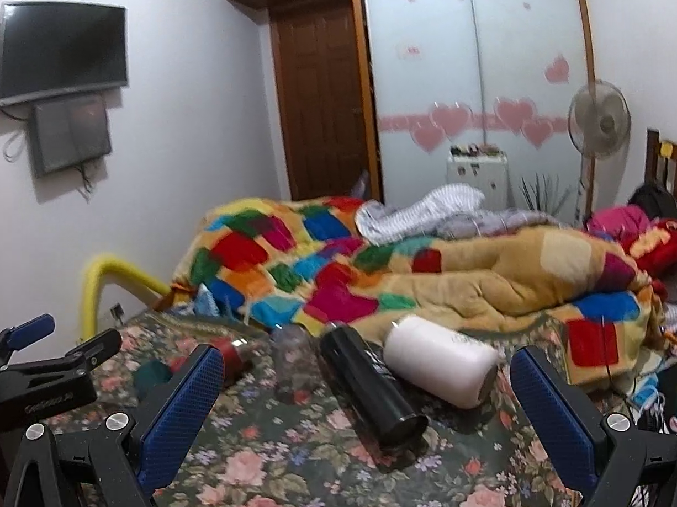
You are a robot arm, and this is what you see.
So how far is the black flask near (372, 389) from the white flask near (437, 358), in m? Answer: approximately 0.083 metres
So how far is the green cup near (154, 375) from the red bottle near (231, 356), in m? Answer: approximately 0.125 metres
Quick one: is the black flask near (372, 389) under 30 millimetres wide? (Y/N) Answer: N
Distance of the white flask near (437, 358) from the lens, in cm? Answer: approximately 38.0 centimetres
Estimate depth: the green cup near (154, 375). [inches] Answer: approximately 15.8 inches
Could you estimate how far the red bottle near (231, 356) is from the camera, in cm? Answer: approximately 47.0 centimetres
